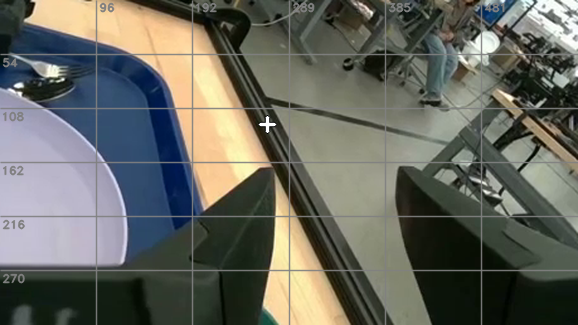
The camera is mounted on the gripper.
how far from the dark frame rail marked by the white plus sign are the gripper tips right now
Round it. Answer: The gap is 44 cm.
